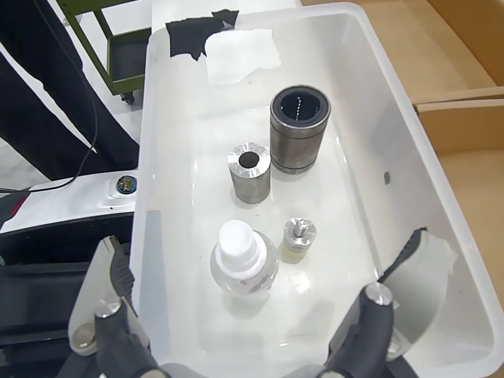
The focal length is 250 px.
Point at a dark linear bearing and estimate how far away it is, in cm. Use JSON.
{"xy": [299, 130], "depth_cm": 20.0}
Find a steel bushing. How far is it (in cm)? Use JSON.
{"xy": [249, 172], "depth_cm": 20.9}
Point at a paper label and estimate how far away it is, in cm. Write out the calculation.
Pixel: (236, 56)
Endpoints: (206, 62), (277, 49)
Apparent size = sqrt((277 - 206)^2 + (62 - 49)^2) = 72 px
Real size: about 7.2 cm
Depth = focal length * real size / apparent size = 250 * 7.2 / 72 = 25.0 cm
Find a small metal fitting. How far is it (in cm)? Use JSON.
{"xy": [299, 239], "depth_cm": 18.9}
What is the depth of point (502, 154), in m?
0.248
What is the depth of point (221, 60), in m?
0.245
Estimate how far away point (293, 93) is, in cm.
21.4
